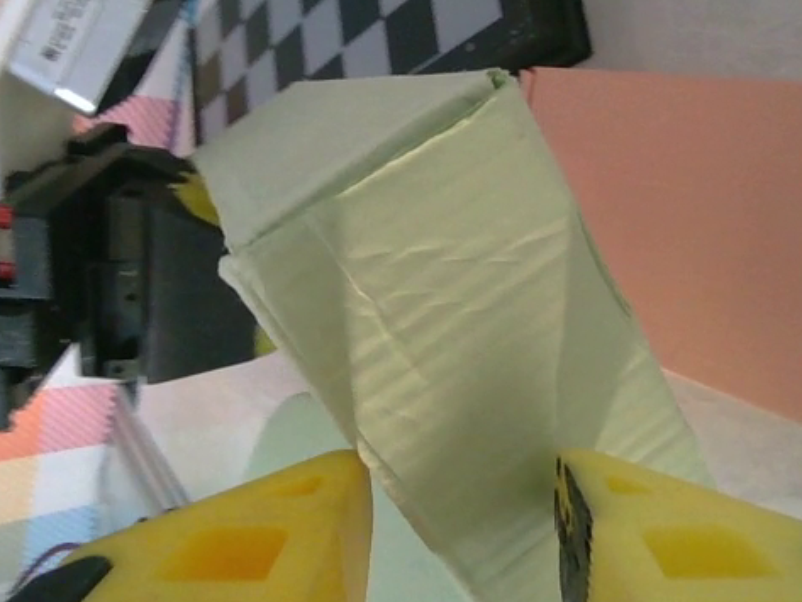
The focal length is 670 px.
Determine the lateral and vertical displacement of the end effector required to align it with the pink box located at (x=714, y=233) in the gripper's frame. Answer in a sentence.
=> To line the gripper up with the pink box located at (x=714, y=233) in its own frame, it should move 8.5 cm to the right and 2.5 cm down.
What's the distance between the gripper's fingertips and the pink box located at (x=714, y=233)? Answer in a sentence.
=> The gap from the gripper tips to the pink box located at (x=714, y=233) is around 15.8 cm.
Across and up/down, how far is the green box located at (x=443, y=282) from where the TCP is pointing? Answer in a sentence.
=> For a straight-on approach to the green box located at (x=443, y=282), shift the end effector 0.3 cm to the left and 2.8 cm up.
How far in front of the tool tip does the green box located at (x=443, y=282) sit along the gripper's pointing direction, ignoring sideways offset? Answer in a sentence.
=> Looking down the gripper's axis, the fingertips are behind the green box located at (x=443, y=282) by 0.7 cm.
